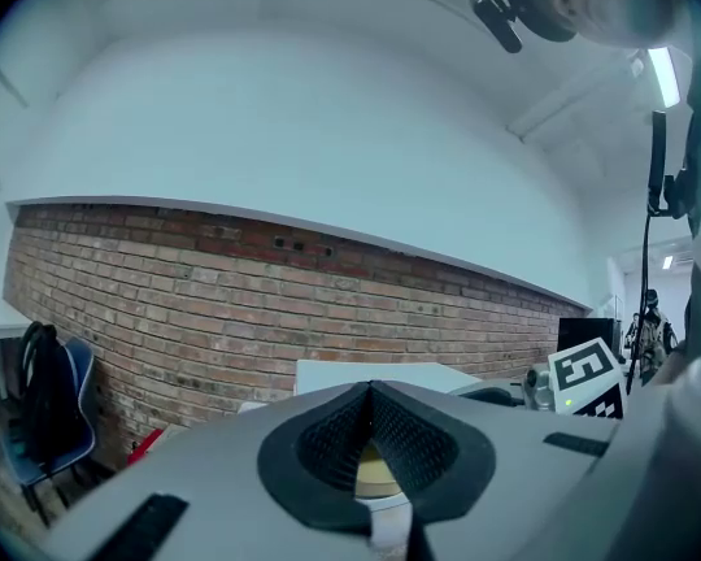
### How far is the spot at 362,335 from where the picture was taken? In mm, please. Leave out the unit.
786

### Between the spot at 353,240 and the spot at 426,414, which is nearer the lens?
spot at 426,414

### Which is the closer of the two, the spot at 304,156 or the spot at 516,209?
spot at 304,156

